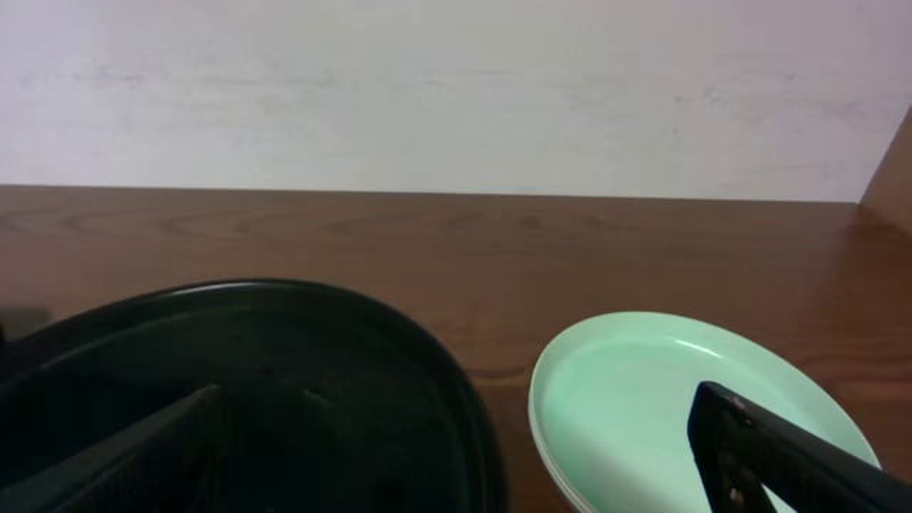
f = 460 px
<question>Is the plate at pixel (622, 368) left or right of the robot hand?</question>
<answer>right</answer>
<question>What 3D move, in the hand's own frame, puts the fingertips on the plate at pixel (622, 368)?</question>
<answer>11.9 cm to the right, 13.7 cm down, 19.3 cm forward</answer>
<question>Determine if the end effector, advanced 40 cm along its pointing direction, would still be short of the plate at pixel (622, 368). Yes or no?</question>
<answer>no</answer>
